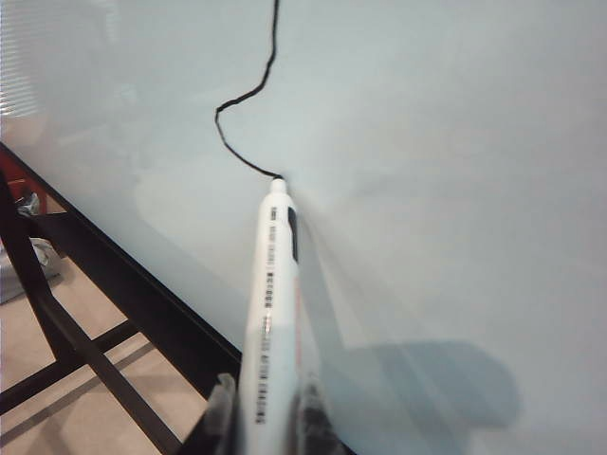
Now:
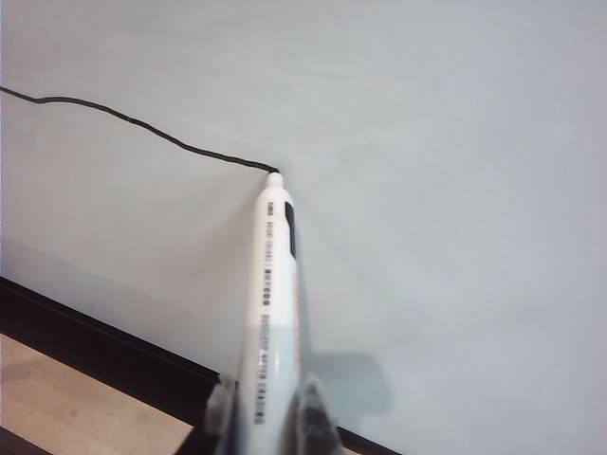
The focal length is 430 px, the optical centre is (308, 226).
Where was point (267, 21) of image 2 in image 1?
out of view
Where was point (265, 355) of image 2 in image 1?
moved
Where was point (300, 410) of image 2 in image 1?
on the gripper
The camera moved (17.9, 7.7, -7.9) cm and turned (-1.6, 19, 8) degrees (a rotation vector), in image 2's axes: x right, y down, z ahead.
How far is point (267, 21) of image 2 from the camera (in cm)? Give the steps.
Match in image 1: out of view, so can't triangulate
Depth: about 14.9 cm
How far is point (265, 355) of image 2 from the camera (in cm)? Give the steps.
Match in image 1: it moved, so can't triangulate
Depth: about 10.7 cm
